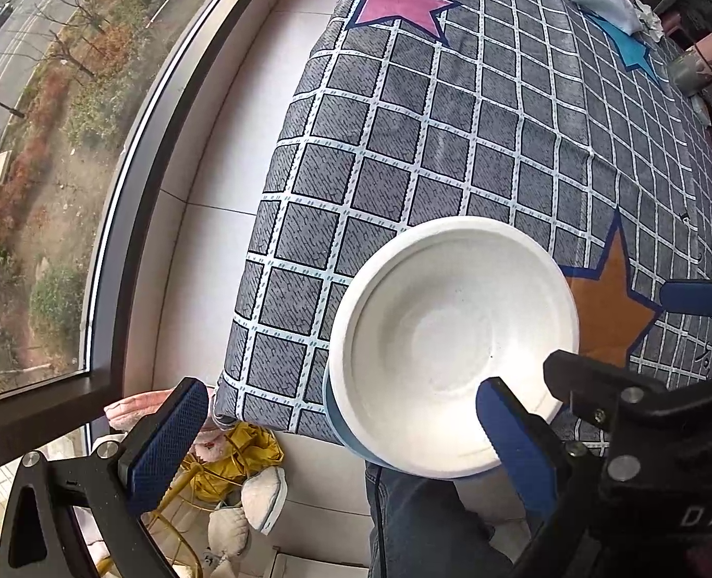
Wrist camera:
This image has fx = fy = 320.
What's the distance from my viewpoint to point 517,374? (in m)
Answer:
About 0.179 m
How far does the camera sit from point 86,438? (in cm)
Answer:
About 51.4 cm
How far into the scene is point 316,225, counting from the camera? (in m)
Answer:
About 0.206 m
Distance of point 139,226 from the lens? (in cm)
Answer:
About 61.8 cm
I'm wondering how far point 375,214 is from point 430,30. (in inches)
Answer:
About 7.5 in
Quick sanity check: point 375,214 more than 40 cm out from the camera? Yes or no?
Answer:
No
